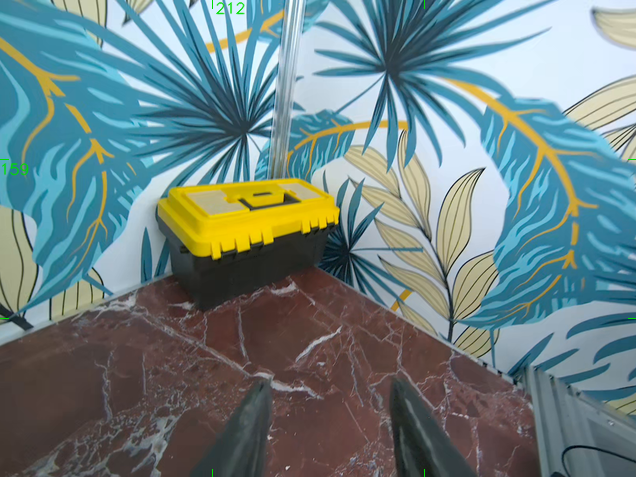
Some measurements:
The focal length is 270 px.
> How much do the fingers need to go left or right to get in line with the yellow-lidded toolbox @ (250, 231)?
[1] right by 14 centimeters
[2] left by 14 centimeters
[2]
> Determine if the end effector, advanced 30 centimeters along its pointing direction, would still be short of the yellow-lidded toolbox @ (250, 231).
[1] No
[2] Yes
[2]
